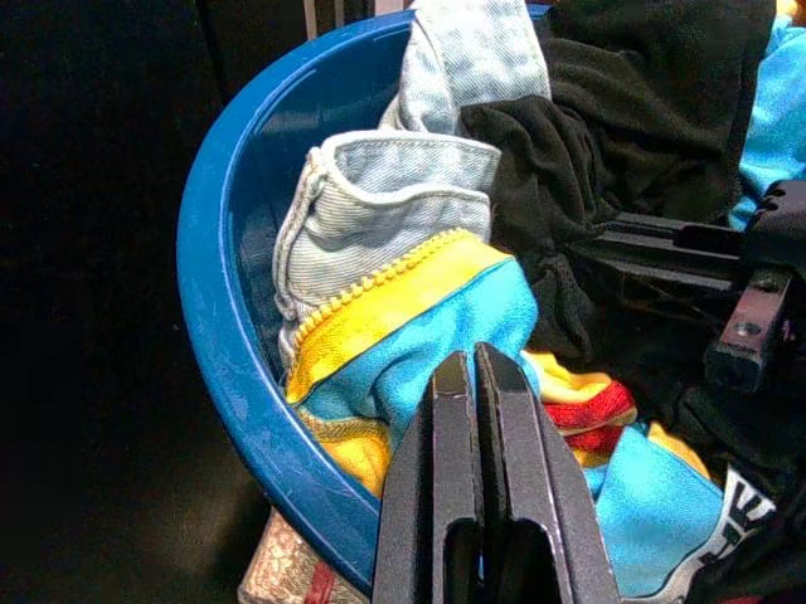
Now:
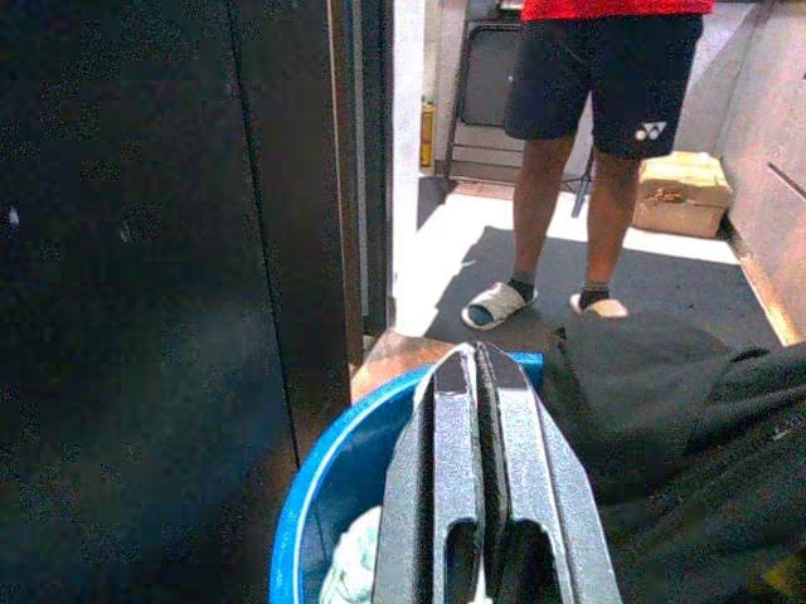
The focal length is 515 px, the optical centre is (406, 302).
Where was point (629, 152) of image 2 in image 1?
out of view
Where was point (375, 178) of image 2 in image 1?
out of view
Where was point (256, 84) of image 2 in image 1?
out of view
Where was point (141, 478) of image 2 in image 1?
out of view
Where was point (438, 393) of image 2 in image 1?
on the gripper
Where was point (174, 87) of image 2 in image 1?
out of view
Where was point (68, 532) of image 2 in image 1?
out of view
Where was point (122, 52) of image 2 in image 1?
out of view
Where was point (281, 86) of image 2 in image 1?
out of view
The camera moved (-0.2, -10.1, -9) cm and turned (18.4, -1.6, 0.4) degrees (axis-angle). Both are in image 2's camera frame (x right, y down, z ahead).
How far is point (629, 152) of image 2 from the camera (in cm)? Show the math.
In image 1: out of view, so can't triangulate
Depth by eye ≈ 108.2 cm
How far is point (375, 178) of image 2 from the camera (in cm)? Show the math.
In image 1: out of view, so can't triangulate
Depth by eye ≈ 106.4 cm
